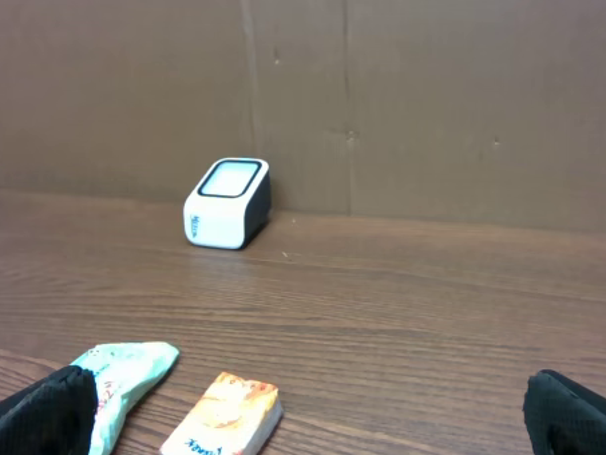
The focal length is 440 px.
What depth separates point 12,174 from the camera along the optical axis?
2.981ft

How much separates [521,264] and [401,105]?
248 mm

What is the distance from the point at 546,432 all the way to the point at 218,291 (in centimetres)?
42.4

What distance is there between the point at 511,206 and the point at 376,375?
1.128ft

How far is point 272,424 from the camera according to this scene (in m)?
0.301

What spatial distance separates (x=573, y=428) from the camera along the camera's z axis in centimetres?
7.6

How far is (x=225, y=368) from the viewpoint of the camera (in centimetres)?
36.9

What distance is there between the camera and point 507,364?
1.137ft

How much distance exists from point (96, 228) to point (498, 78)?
1.959ft

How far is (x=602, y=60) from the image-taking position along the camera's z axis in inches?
18.46

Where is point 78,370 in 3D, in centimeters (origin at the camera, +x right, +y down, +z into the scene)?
(-4.7, 3.0, 9.2)

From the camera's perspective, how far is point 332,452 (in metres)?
0.287

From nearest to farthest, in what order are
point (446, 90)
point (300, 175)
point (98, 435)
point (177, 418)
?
point (98, 435) < point (177, 418) < point (446, 90) < point (300, 175)

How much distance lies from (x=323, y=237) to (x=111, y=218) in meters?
0.351

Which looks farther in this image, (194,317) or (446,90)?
(446,90)

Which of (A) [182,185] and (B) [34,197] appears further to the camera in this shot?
(B) [34,197]

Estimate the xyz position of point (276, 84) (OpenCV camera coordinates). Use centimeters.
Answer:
(-3.7, -20.0, 61.3)

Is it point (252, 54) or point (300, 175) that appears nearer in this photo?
point (252, 54)

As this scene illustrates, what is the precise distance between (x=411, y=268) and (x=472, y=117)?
0.692 ft

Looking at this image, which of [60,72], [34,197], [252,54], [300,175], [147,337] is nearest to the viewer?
[147,337]

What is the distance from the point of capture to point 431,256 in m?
0.519

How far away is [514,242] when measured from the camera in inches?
21.11

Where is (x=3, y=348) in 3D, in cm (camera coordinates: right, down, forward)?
(-28.2, 11.4, 41.6)
